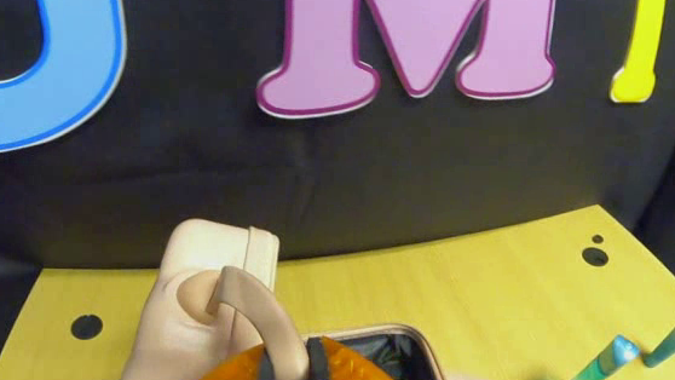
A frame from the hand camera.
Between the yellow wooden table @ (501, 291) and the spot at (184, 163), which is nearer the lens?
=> The spot at (184, 163), by the look of it.
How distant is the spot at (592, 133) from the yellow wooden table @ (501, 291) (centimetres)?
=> Around 32.3 cm.
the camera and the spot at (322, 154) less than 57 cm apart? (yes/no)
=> yes
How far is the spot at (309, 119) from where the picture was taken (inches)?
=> It's roughly 14.6 in from the lens.
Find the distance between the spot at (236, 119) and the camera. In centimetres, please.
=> 34.8 cm or so.
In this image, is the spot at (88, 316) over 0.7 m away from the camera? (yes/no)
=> no
